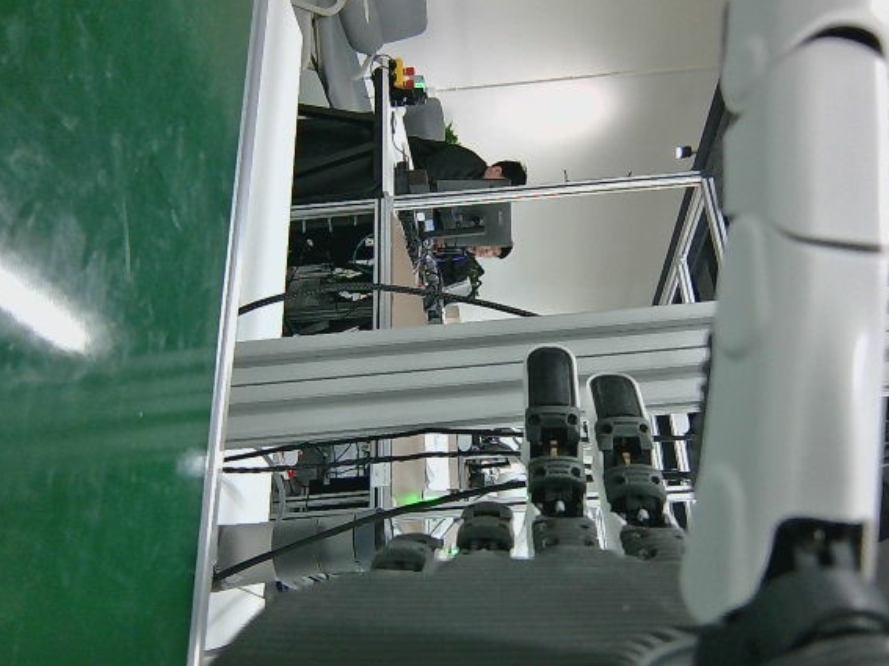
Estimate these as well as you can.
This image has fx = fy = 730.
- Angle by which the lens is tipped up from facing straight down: 85°
